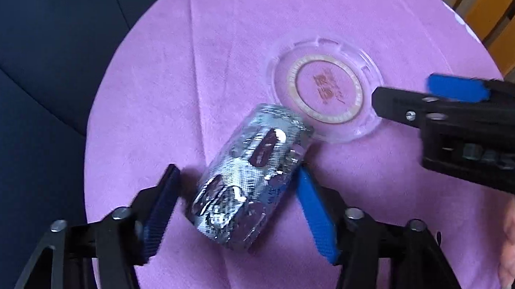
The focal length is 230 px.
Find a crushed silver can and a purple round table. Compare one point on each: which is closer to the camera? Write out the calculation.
Crushed silver can: pixel (250, 184), depth: about 9.9 cm
Purple round table: pixel (276, 7), depth: about 18.4 cm
Compare the depths: 9.9 < 18.4
Closer to the camera: crushed silver can
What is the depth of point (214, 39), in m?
0.167
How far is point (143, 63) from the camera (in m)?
0.158
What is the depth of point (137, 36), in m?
0.172
